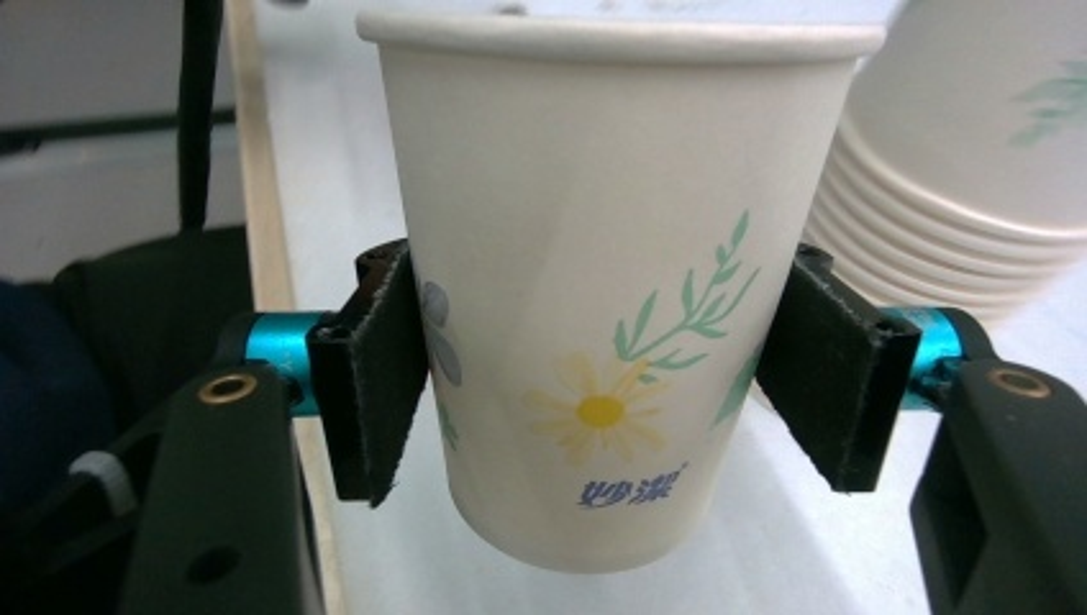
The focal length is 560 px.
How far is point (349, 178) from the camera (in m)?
0.267
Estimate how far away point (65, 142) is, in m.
1.300
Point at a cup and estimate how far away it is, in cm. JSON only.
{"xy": [614, 134], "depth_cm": 5.7}
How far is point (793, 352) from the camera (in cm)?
8.5
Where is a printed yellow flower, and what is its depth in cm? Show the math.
Location: (601, 416)
Edge pixels: (537, 410), (660, 410)
Size in pixels = 660 - 537 = 123 px
Physical size ≈ 1.7 cm
Depth = focal length * physical size / size in pixels = 560 * 1.7 / 123 = 7.7 cm
